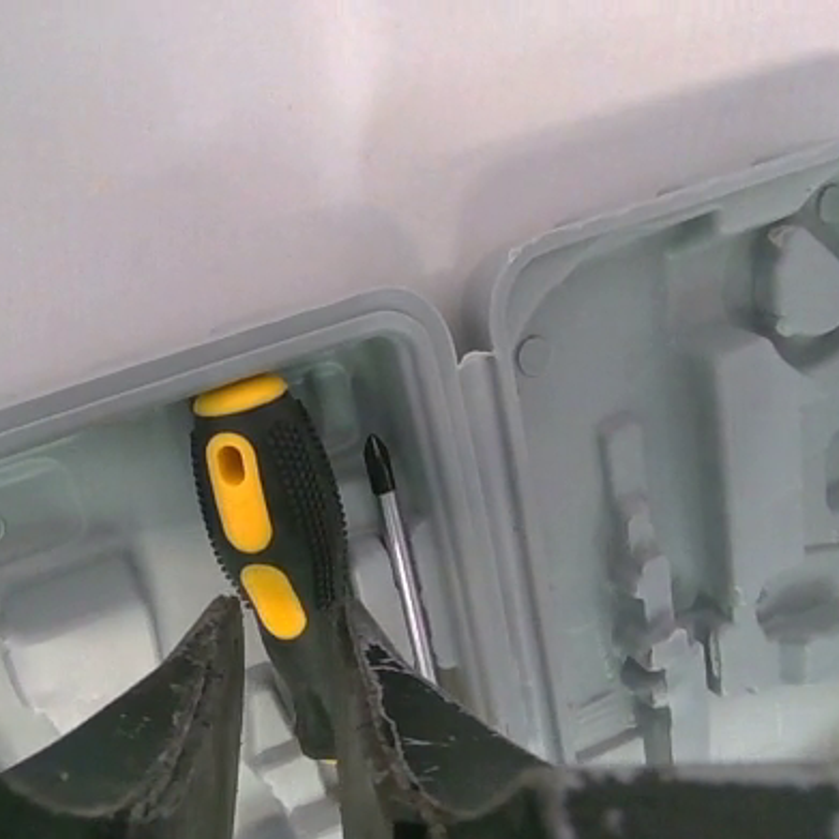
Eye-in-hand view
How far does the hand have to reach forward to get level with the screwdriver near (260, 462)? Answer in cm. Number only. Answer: 2.1
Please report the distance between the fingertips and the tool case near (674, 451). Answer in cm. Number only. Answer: 10.3
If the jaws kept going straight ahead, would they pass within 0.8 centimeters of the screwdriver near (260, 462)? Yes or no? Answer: No.
